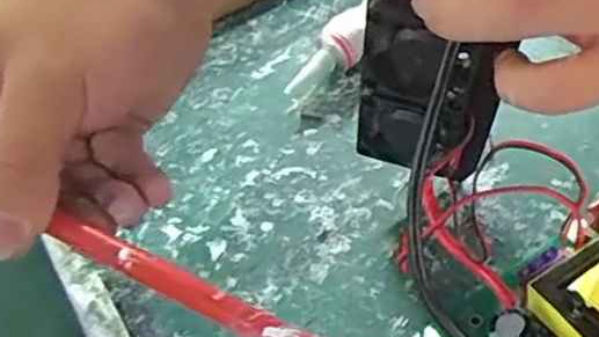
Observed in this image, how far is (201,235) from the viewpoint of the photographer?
1.156 feet

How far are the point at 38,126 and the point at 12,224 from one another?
0.033m

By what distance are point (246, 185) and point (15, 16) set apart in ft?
0.465

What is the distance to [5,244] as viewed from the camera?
0.245 metres

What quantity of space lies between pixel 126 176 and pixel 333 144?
12.8cm

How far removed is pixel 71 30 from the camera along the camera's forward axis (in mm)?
256

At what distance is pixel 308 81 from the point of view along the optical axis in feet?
1.333

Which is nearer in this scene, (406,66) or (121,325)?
(406,66)

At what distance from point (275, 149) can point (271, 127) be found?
2.0 centimetres

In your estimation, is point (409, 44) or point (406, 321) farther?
point (406, 321)

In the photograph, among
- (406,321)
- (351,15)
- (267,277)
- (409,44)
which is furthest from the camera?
(351,15)

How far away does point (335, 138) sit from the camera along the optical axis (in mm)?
377

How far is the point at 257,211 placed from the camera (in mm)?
355

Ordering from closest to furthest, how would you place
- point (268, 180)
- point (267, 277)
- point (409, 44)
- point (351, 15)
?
1. point (409, 44)
2. point (267, 277)
3. point (268, 180)
4. point (351, 15)

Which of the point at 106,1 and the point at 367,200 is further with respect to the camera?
the point at 367,200

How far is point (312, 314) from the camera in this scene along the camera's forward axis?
0.300 m

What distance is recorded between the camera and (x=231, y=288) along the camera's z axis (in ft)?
1.060

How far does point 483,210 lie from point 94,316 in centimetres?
18.6

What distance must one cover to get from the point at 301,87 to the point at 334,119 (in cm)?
3.2

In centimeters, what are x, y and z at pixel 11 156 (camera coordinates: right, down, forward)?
(-9.1, -0.3, 24.4)

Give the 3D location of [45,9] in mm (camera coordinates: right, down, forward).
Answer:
(-83, -52, 257)

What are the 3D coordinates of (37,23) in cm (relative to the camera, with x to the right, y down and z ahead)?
(-8.6, -4.7, 25.6)

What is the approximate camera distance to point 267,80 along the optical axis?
1.422 ft
